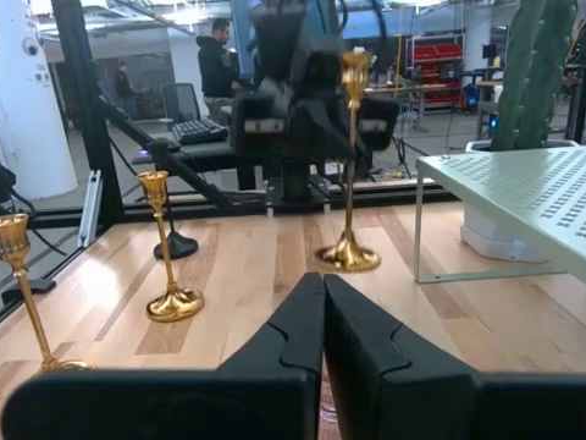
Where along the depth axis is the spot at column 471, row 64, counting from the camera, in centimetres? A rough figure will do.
439 cm
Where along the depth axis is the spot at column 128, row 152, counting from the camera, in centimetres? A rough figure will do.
82 cm
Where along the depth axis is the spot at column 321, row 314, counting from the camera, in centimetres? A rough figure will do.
8 cm
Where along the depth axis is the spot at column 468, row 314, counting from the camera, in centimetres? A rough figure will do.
41 cm
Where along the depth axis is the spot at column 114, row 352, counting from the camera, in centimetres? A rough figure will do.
39 cm
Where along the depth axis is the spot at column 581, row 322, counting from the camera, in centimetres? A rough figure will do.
39 cm
